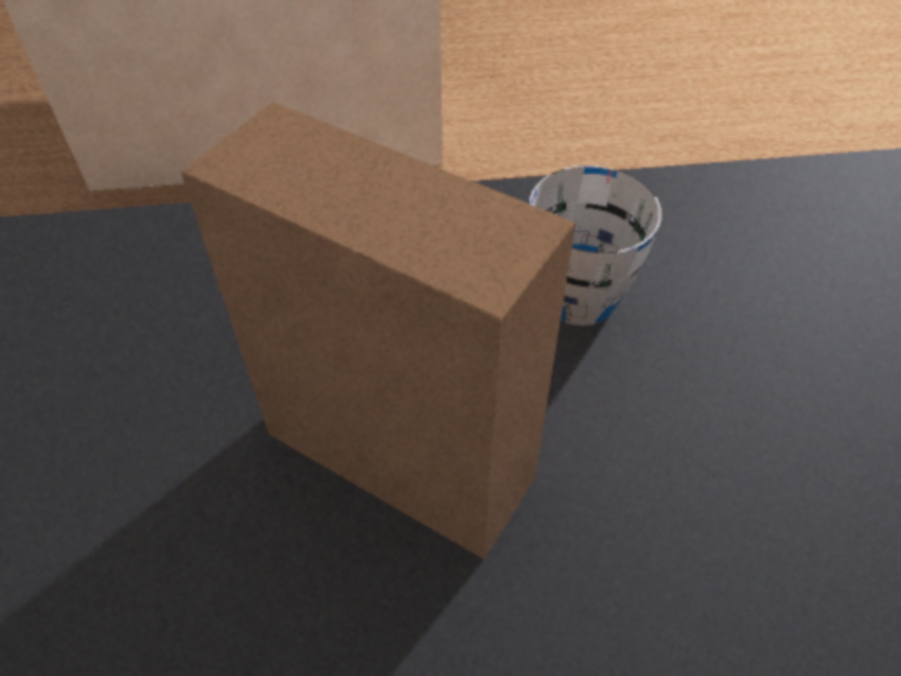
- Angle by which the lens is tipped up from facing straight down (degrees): 39
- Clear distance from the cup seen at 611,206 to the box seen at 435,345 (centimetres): 12.6
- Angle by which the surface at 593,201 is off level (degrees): 82
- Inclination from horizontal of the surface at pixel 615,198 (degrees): 83
